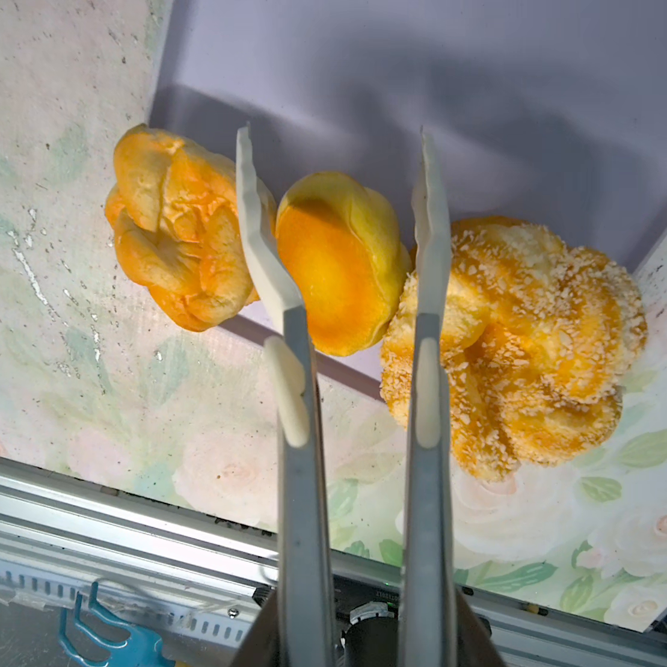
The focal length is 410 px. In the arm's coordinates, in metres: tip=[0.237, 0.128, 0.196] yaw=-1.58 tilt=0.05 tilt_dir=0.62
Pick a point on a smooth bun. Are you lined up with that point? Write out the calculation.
Smooth bun: pixel (335, 261)
Spot straight below the gripper: (362, 332)
Gap right in the picture: about -0.012 m
Gap up in the picture: about 0.053 m
Picture right, in the arm's axes = (cos(yaw), sin(yaw)) = (cos(-1.58), sin(-1.58)) = (-0.009, -1.000)
Picture up, in the arm's axes = (-sin(yaw), cos(yaw)) = (1.000, -0.009)
Move = gap right * picture right + gap up * picture up = -0.012 * (-0.009, -1.000) + 0.053 * (1.000, -0.009) = (0.053, 0.012) m
Target = tip + move = (0.237, 0.128) + (0.053, 0.012) = (0.290, 0.140) m
Length of the move = sqrt(0.053^2 + 0.012^2) = 0.054 m
Lined up (within 0.02 m)? 0.054 >= 0.02, so no
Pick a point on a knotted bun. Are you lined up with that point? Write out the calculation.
Knotted bun: pixel (178, 229)
Spot straight below the gripper: (362, 332)
Gap right in the picture: about -0.090 m
Gap up in the picture: about 0.065 m
Picture right, in the arm's axes = (cos(yaw), sin(yaw)) = (cos(-1.58), sin(-1.58)) = (-0.009, -1.000)
Picture up, in the arm's axes = (-sin(yaw), cos(yaw)) = (1.000, -0.009)
Move = gap right * picture right + gap up * picture up = -0.090 * (-0.009, -1.000) + 0.065 * (1.000, -0.009) = (0.066, 0.089) m
Target = tip + move = (0.237, 0.128) + (0.066, 0.089) = (0.303, 0.217) m
Length of the move = sqrt(0.066^2 + 0.089^2) = 0.111 m
Lined up (within 0.02 m)? 0.111 >= 0.02, so no
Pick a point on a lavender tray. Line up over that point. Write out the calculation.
Lavender tray: pixel (459, 74)
Spot straight below the gripper: (362, 332)
Gap right in the picture: about 0.048 m
Gap up in the picture: about 0.129 m
Picture right, in the arm's axes = (cos(yaw), sin(yaw)) = (cos(-1.58), sin(-1.58)) = (-0.009, -1.000)
Picture up, in the arm's axes = (-sin(yaw), cos(yaw)) = (1.000, -0.009)
Move = gap right * picture right + gap up * picture up = 0.048 * (-0.009, -1.000) + 0.129 * (1.000, -0.009) = (0.129, -0.049) m
Target = tip + move = (0.237, 0.128) + (0.129, -0.049) = (0.366, 0.079) m
Length of the move = sqrt(0.129^2 + (-0.049)^2) = 0.138 m
Lined up before moving (within 0.02 m)? 0.138 >= 0.02, so no
